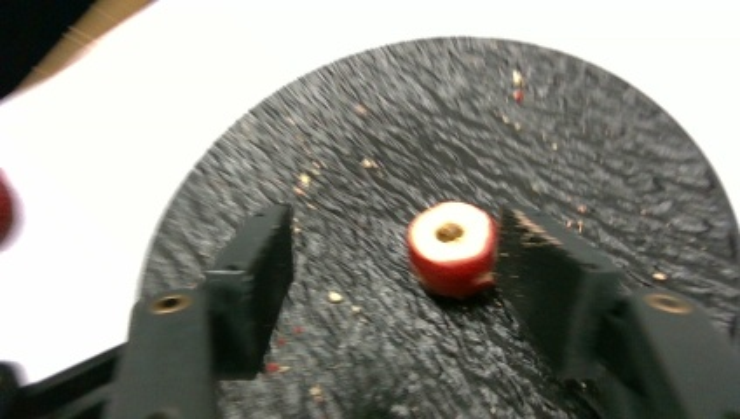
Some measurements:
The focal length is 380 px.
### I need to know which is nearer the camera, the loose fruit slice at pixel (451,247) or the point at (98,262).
the loose fruit slice at pixel (451,247)

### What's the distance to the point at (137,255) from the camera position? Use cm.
19.7 centimetres

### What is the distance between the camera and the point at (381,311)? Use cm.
13.3 centimetres

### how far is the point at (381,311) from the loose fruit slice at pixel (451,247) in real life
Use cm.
3.5 centimetres

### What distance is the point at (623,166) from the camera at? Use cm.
12.7 centimetres

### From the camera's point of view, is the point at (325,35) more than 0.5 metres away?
no

